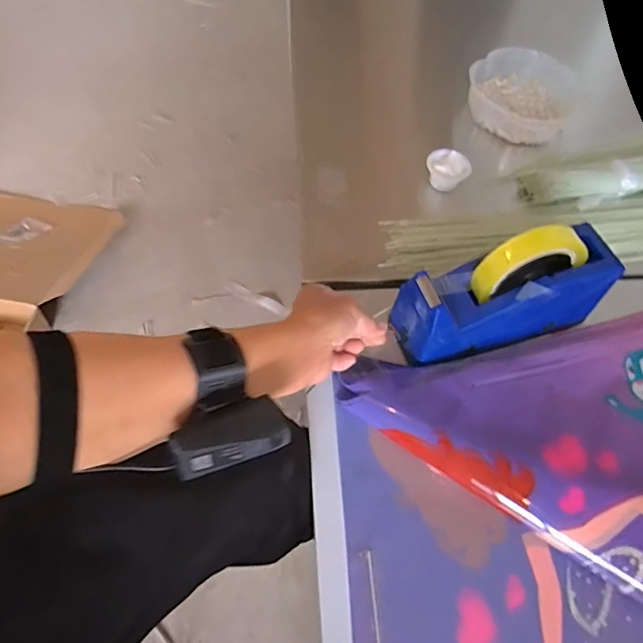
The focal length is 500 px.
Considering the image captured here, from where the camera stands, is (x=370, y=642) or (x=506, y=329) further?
(x=506, y=329)

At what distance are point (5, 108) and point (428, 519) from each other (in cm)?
149.9

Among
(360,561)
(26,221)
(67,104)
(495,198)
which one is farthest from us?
(67,104)

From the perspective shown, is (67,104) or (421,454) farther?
(67,104)

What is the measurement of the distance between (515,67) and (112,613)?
0.81 meters

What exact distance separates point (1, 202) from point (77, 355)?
3.608 feet

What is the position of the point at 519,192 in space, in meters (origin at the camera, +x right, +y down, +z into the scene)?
(0.253, -0.165, 0.637)

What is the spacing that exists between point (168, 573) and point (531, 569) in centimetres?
29.3

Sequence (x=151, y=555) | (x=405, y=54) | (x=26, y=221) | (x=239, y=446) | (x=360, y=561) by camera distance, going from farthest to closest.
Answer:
(x=405, y=54), (x=26, y=221), (x=360, y=561), (x=151, y=555), (x=239, y=446)

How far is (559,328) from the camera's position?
0.53m

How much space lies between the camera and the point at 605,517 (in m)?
0.40

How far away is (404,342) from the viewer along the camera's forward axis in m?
0.50

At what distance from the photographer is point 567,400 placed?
462 millimetres

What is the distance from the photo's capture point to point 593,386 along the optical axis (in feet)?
1.55

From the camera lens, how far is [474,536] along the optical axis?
41.5 cm

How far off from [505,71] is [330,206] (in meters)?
0.35

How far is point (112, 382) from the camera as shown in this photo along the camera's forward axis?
0.28 meters

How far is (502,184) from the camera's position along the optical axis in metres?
0.65

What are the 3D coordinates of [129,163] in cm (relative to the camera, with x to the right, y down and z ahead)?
(-48.9, -40.3, 126.5)

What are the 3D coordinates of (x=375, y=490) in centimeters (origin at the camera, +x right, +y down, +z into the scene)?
(4.8, 14.9, 43.8)

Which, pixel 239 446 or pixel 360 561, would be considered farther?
pixel 360 561

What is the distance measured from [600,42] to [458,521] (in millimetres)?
1118

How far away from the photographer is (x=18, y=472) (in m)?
0.27
